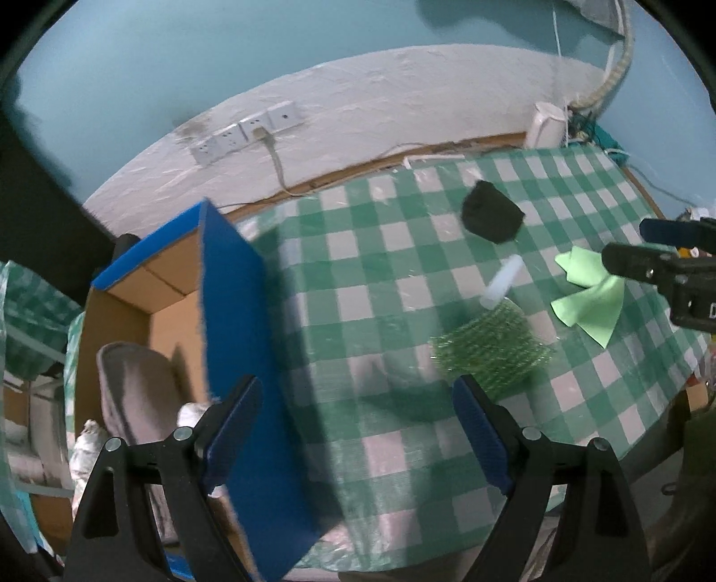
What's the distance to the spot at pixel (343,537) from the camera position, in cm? 16.7 centimeters
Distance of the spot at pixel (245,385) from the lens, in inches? 3.9 inches
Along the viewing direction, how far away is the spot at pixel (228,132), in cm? 61.5 centimeters
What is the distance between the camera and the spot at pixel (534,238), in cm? 27.2 centimeters
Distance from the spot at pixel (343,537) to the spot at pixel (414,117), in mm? 977 millimeters
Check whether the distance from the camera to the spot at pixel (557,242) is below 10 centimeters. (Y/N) N
